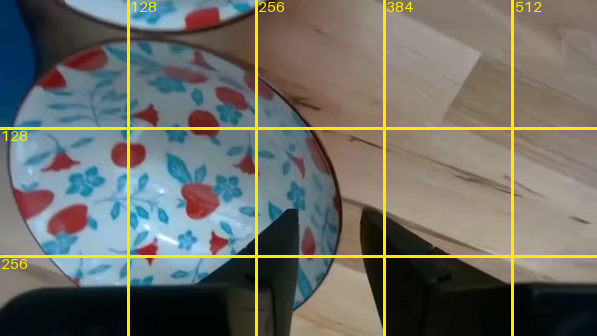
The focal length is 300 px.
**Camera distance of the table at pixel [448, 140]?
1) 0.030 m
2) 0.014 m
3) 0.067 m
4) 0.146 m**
4

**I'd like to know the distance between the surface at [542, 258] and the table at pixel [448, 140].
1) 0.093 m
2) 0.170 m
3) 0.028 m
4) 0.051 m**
1

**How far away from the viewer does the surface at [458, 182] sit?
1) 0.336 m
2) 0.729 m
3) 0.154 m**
3

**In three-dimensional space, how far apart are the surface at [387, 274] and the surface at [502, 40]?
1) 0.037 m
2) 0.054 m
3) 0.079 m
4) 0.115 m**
4

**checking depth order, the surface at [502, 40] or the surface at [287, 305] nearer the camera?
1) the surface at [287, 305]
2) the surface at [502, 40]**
1

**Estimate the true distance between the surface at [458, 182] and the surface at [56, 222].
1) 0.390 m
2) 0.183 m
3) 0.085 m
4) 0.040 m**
2

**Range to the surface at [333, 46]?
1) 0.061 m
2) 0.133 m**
2

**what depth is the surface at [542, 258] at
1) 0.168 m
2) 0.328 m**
1

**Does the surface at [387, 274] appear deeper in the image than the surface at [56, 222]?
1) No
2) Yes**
1

